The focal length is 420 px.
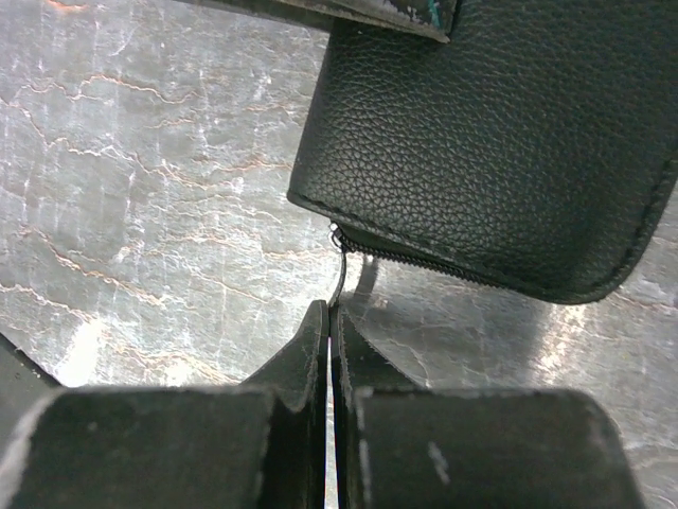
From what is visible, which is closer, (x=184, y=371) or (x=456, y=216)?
(x=456, y=216)

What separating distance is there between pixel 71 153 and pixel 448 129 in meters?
0.188

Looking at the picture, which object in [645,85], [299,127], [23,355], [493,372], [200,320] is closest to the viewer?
[645,85]

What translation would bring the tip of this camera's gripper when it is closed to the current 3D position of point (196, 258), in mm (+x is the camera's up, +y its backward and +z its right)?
(20, -29, -59)

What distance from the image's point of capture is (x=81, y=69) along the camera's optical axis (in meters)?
0.199

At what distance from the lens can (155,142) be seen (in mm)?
183

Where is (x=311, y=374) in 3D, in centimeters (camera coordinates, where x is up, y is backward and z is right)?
(-2.4, -8.5, -0.5)

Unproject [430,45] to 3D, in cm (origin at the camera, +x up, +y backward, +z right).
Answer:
(5.8, -11.4, 2.6)

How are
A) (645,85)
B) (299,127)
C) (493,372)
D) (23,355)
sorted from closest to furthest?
(645,85)
(493,372)
(299,127)
(23,355)

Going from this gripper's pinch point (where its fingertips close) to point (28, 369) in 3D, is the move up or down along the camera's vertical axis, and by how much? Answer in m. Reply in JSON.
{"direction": "down", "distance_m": 0.042}

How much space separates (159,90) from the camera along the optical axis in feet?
0.593

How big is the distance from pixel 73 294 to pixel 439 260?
18.8 cm

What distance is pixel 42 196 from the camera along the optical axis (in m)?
0.215

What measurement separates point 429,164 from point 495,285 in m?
0.043

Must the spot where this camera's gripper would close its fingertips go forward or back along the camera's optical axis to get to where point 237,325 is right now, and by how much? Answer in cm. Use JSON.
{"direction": "forward", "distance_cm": 2.3}

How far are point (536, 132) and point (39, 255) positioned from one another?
0.790ft

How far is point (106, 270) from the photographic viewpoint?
0.655ft

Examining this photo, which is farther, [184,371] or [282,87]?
[184,371]

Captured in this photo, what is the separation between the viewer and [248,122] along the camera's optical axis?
164mm

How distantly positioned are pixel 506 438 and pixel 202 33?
0.188 metres

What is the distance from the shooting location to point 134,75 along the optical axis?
18.6 cm

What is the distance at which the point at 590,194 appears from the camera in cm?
10.2

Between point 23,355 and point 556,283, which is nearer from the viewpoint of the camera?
point 556,283

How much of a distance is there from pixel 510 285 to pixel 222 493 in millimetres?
100

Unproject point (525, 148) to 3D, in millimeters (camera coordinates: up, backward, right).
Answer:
(27, -106, 49)

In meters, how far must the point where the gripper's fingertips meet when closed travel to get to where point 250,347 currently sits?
0.043

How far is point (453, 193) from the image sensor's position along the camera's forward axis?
0.371ft
